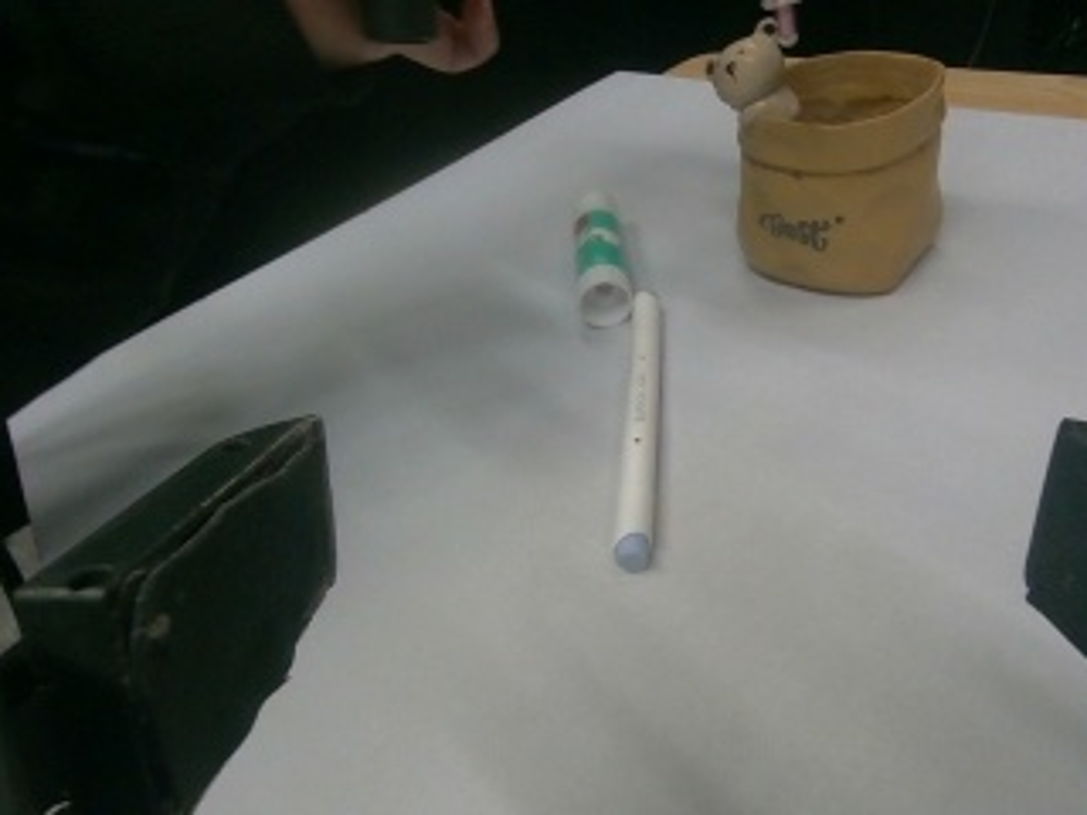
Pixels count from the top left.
gripper opening for the pot	7.3 cm
the pot distance to camera	27.1 cm
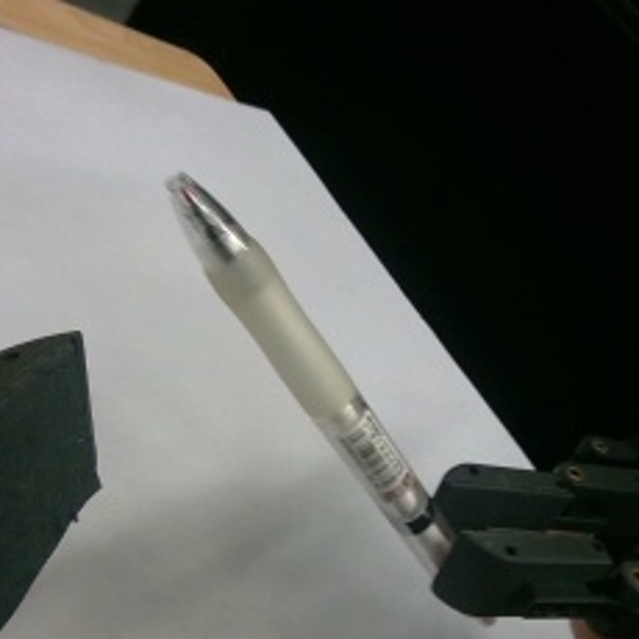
gripper opening for the frosted pen	1.2 cm
the frosted pen distance to camera	11.5 cm
